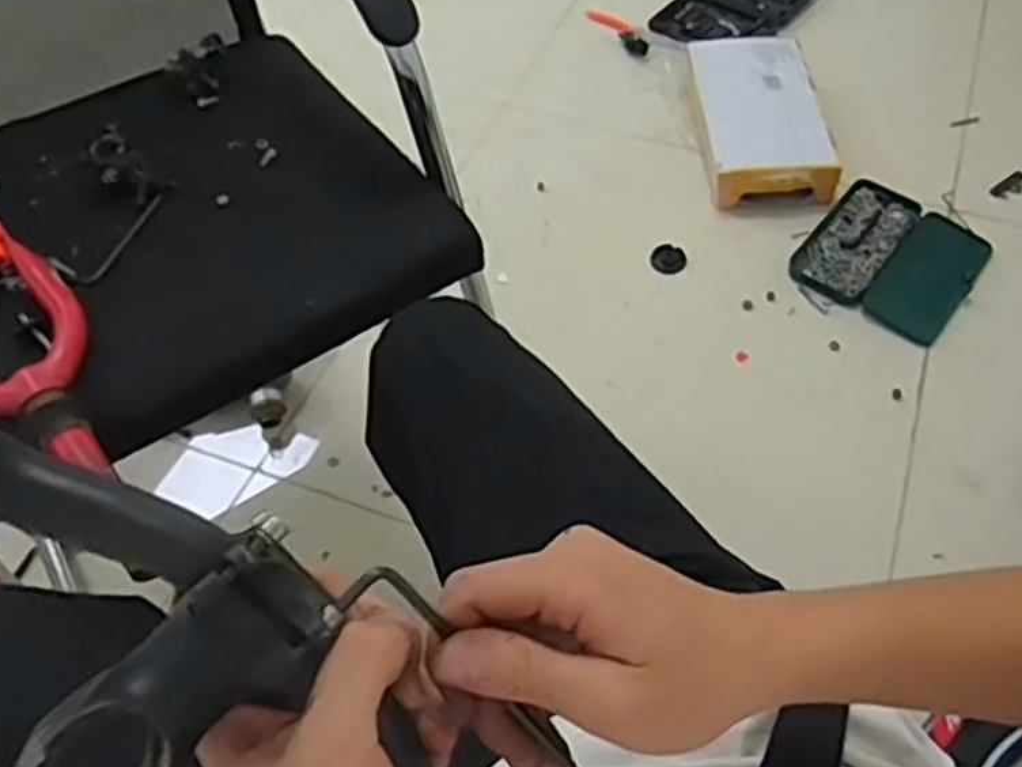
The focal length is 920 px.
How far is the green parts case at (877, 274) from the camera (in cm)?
142.1
